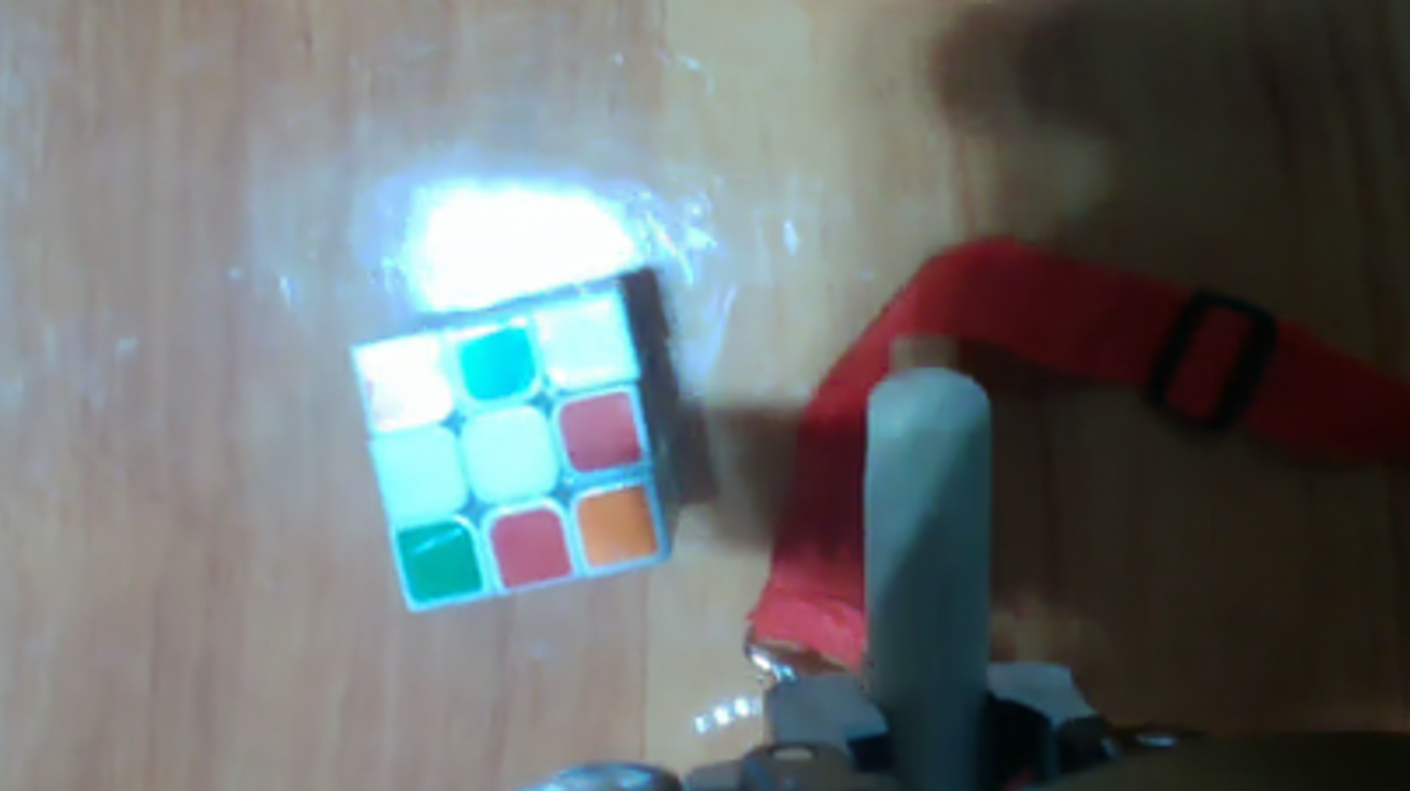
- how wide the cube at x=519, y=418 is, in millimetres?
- about 59 mm
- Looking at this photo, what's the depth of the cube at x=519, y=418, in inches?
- about 12.2 in
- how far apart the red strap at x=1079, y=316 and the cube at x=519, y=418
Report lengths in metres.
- about 0.131 m
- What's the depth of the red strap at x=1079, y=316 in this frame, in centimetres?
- about 35.5 cm
